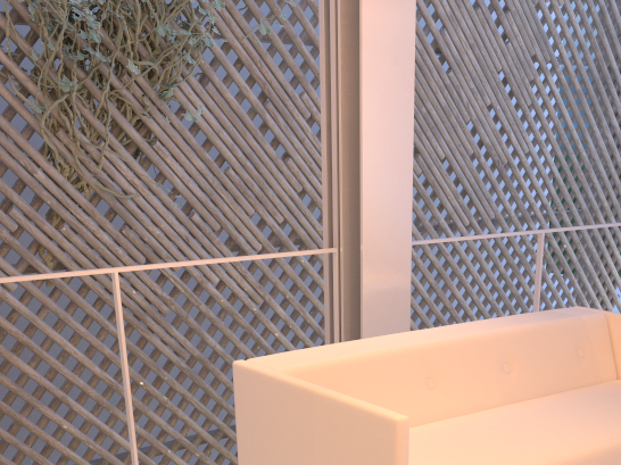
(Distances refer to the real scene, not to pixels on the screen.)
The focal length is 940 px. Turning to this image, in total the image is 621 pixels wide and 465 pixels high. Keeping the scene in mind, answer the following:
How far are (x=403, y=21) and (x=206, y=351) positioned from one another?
346 cm

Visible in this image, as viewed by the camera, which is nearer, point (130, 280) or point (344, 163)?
point (344, 163)

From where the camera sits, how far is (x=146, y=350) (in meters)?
5.26

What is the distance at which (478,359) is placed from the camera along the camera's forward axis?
6.51 feet

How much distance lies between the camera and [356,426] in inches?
58.2

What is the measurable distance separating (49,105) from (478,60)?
87.5 inches

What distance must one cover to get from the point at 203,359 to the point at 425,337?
6.78 ft

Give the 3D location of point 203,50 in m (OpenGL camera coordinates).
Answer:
(-0.39, 0.63, -3.93)

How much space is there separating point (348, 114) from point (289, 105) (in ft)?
6.02

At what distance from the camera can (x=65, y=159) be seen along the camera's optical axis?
3501mm

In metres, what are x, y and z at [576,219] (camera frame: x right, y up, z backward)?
(1.51, 0.06, -5.57)

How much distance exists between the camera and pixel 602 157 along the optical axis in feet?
19.0

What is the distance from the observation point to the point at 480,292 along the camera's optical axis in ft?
16.9

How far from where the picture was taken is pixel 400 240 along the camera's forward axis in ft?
7.68

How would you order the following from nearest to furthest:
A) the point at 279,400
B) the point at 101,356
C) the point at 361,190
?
1. the point at 279,400
2. the point at 361,190
3. the point at 101,356

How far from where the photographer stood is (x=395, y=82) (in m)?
2.30

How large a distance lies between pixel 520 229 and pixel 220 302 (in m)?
1.97

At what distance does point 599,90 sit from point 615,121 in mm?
230

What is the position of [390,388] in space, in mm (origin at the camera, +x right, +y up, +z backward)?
(156, -296, -1843)

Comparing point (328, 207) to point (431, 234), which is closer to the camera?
point (328, 207)

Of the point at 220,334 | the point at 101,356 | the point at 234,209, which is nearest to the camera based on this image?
the point at 234,209

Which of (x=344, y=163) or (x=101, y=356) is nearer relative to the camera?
(x=344, y=163)

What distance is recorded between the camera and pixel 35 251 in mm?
3498
